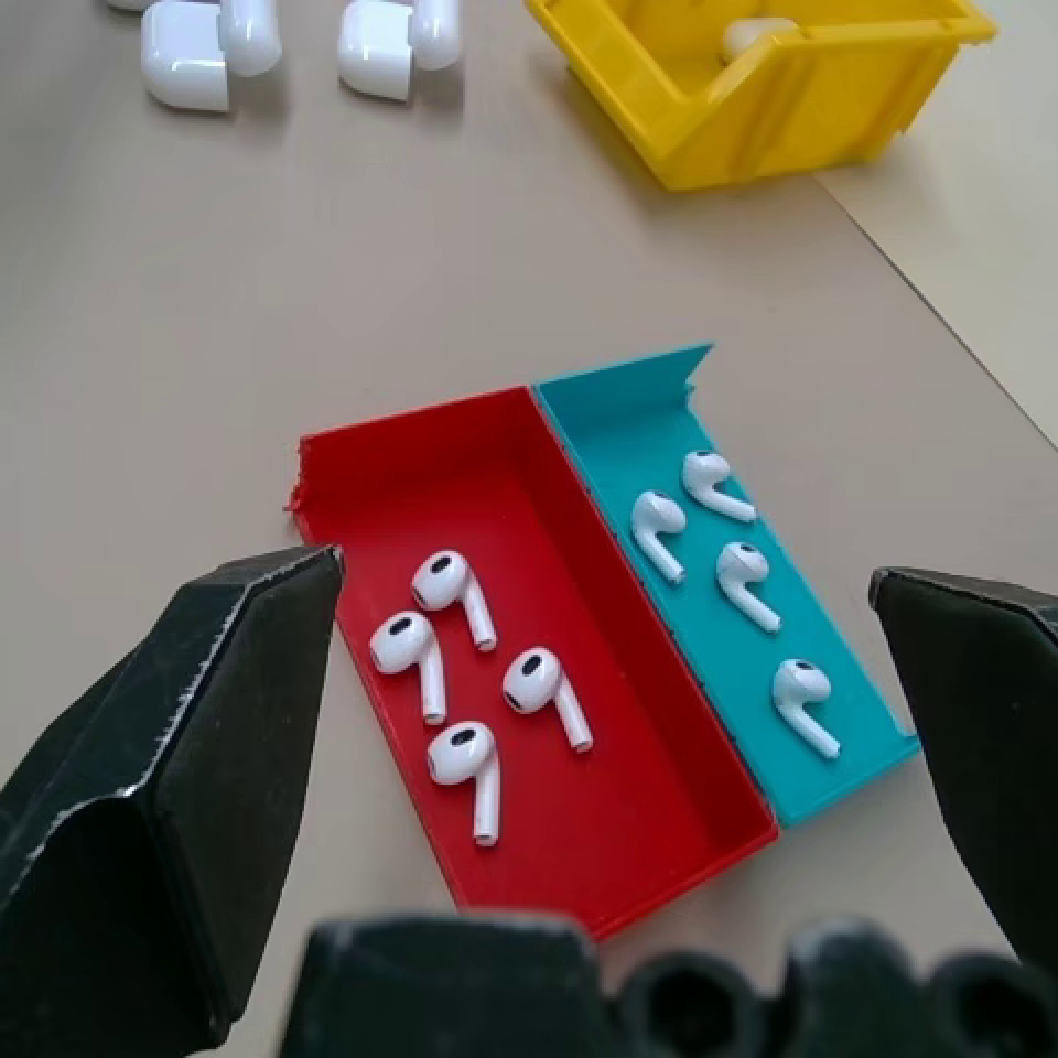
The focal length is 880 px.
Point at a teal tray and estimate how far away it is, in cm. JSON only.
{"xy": [624, 424], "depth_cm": 29.8}
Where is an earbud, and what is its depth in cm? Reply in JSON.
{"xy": [463, 750], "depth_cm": 21.4}
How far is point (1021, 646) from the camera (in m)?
0.07
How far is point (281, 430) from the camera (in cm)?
26.7
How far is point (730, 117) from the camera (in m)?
0.35
